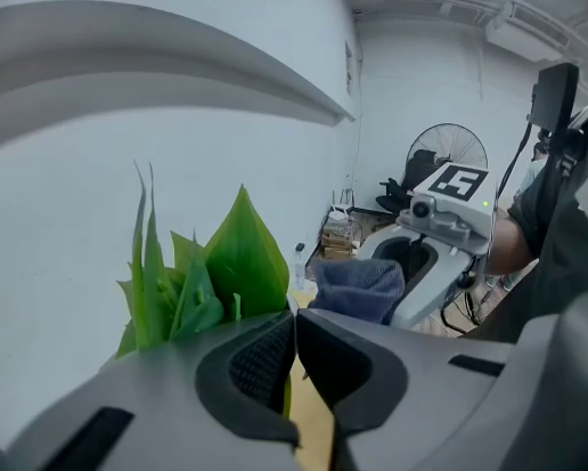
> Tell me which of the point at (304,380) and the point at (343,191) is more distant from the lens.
The point at (343,191).
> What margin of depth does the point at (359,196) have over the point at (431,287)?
About 2.43 meters.
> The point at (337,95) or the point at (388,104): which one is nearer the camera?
The point at (337,95).
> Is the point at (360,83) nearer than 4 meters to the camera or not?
Yes.
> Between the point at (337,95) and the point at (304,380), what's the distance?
About 1.68 meters.
